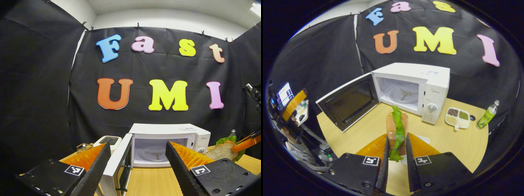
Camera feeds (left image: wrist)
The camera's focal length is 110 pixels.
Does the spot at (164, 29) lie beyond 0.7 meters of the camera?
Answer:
Yes.
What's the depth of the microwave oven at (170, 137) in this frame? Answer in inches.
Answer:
Approximately 17.1 inches.
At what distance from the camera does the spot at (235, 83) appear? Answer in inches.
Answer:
Approximately 30.0 inches.
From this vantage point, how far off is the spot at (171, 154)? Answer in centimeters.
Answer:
Approximately 11.3 centimeters.
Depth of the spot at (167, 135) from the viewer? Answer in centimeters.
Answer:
Approximately 43.7 centimeters.
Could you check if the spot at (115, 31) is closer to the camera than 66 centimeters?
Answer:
No.
